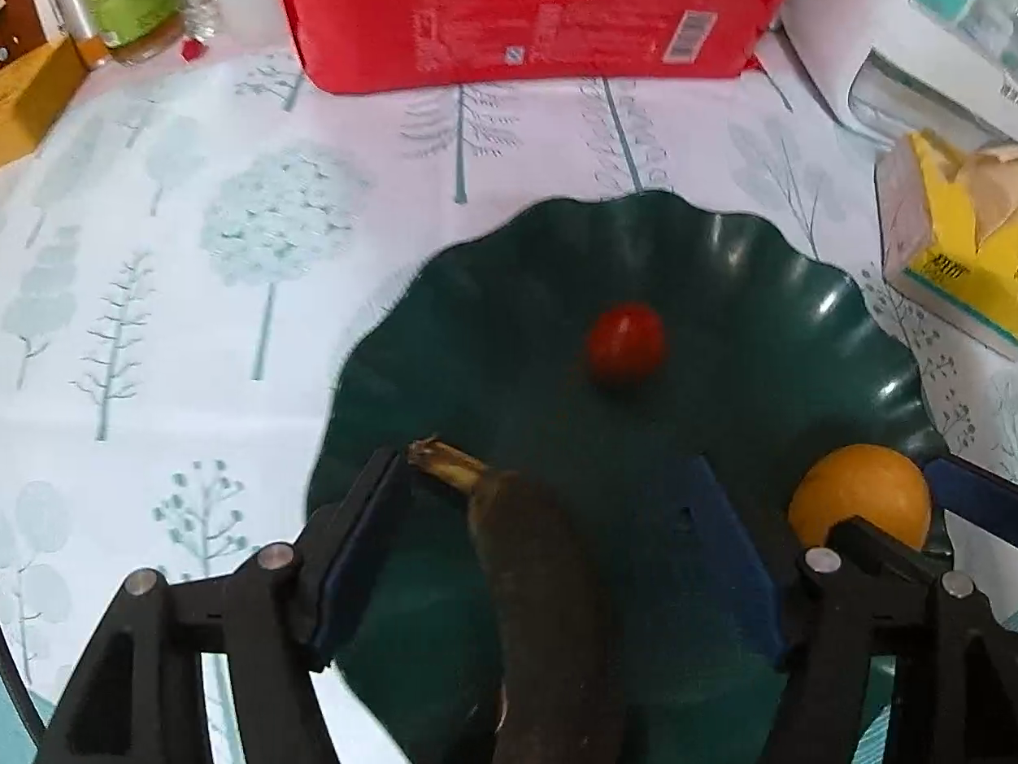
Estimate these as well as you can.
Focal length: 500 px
Question: How far back from the lens is the yellow box at (959, 281)? Give it in millimeters. Return JSON.
Answer: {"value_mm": 197}

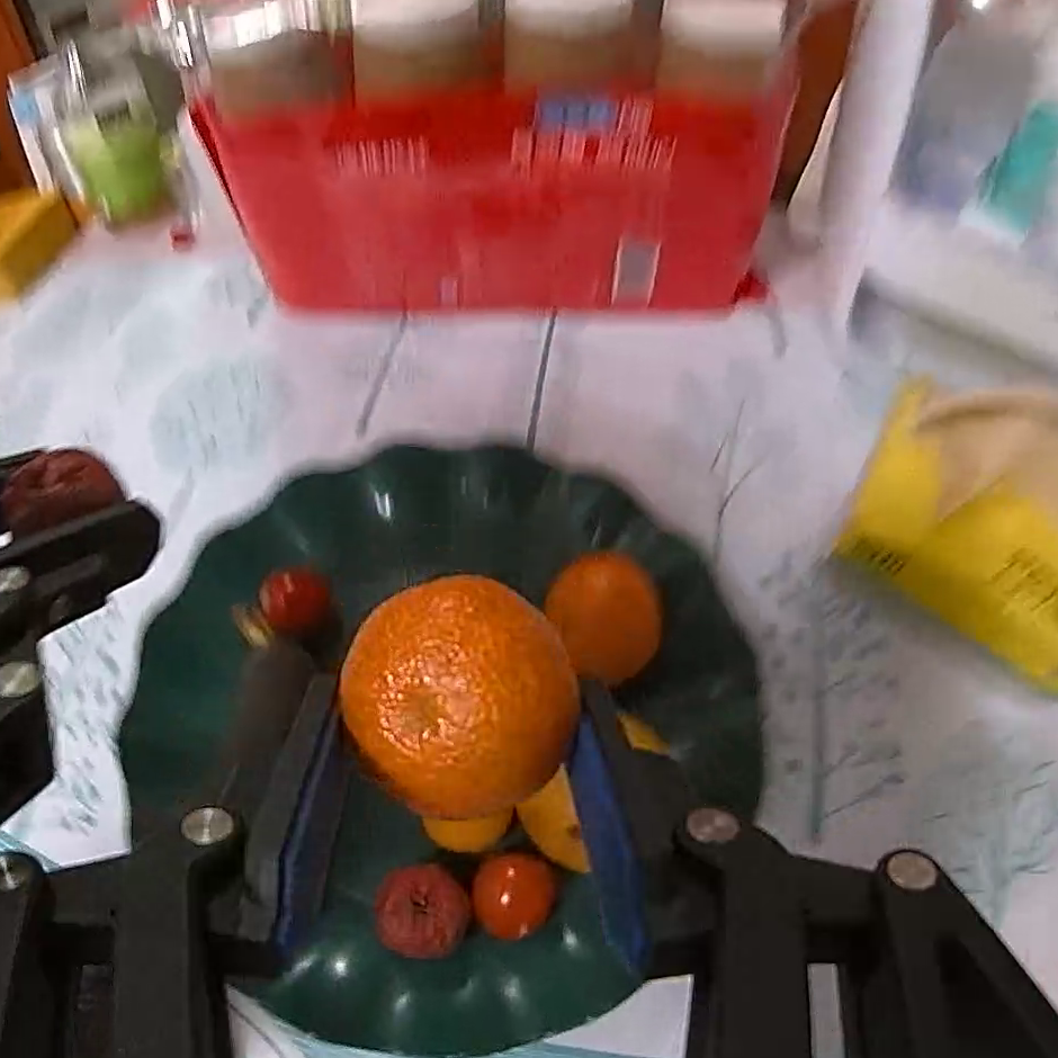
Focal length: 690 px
Question: How far back from the lens is the orange at (456, 678)? Give it in millimeters. Return JSON.
Answer: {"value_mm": 102}

